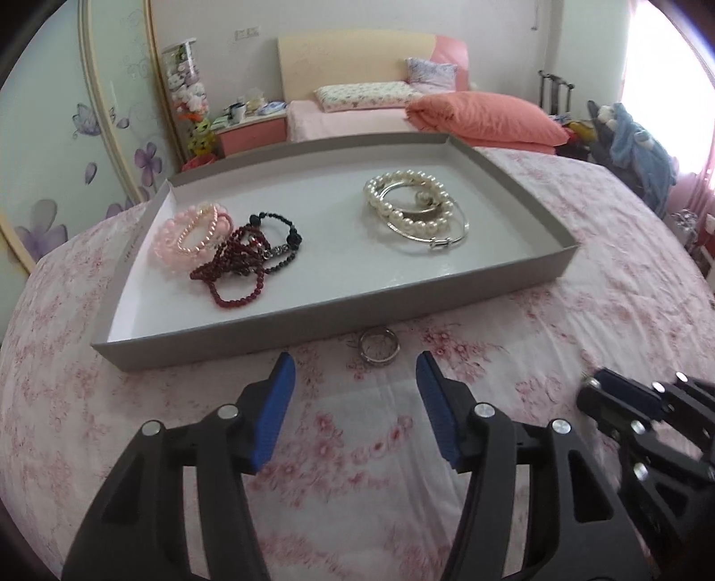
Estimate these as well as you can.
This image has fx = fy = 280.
The real-world distance between the point at <303, 463> and the point at <244, 269> is approximately 12.3 cm.
As the crow flies, the point at <157, 184> to the point at <312, 453> is 184.9 cm.
When the point at <312, 453> and the point at <495, 313> are compared by distance to the camera, the closer is the point at <312, 453>.
Looking through the camera, the point at <303, 463> is about 10.6 cm away.
